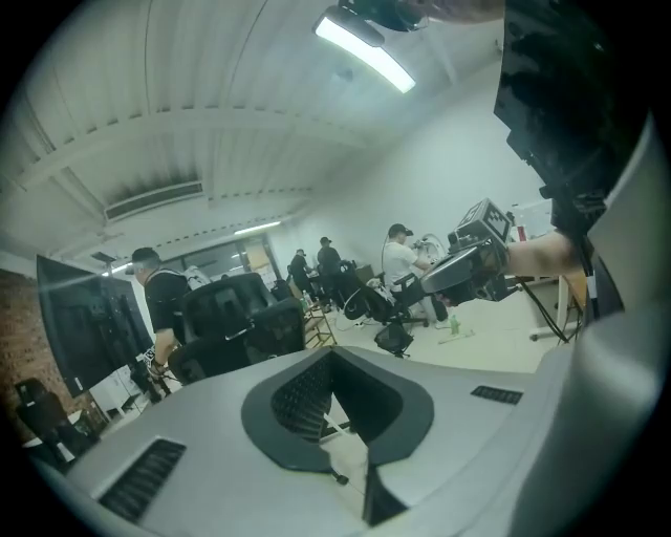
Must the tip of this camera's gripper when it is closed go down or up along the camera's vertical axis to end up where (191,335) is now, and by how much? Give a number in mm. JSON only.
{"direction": "down", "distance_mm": 170}

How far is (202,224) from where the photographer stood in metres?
3.003

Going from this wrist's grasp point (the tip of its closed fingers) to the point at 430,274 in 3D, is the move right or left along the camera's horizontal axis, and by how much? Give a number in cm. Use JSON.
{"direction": "right", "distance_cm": 13.1}

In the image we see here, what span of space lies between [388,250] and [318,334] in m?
1.537

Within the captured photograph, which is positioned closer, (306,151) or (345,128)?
(345,128)

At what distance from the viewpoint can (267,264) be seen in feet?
15.182

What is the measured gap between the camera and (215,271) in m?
3.766

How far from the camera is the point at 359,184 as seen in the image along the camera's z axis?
271.0 cm

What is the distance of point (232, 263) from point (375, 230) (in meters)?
3.863

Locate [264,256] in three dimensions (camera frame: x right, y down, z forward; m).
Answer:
(-1.978, -0.204, 4.610)

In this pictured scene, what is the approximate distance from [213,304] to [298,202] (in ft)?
14.065

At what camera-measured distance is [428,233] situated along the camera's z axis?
1900mm

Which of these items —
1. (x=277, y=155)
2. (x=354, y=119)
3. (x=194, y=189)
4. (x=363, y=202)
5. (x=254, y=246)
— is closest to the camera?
(x=194, y=189)

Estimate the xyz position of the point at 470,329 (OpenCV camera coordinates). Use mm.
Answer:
(1422, 677, 1218)

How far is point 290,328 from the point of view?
58.4 centimetres

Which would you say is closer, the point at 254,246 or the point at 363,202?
the point at 363,202

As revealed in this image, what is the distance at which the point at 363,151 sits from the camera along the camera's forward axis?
240.2cm

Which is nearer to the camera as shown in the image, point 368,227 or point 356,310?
point 356,310

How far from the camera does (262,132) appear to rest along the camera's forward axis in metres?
1.546

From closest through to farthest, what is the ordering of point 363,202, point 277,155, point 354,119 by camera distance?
point 354,119 → point 277,155 → point 363,202

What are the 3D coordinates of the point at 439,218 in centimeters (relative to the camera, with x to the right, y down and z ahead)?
(153.5, -62.2, 190.3)

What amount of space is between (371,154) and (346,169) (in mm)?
606

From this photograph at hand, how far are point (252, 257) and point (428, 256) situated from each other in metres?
4.379

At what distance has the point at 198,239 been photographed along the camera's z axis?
3.363m

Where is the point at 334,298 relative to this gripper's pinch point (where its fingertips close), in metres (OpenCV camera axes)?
(0.105, 0.712, 3.260)

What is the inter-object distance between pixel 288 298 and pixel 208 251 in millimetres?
4477

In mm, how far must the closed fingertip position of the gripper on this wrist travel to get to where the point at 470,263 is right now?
190
